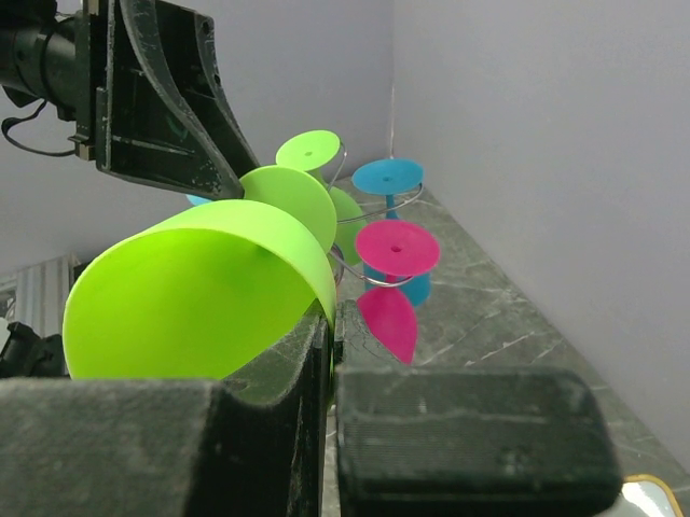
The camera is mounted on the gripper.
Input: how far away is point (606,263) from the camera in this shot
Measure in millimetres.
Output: The depth is 561 mm.
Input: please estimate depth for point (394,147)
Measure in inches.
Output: Around 39.7 in.
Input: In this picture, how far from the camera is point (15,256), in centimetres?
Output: Approximately 78.8 cm.
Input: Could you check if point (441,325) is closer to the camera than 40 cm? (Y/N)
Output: N
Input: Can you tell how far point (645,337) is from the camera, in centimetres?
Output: 54.5 cm.
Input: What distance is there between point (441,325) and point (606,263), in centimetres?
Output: Roughly 26.4 cm.
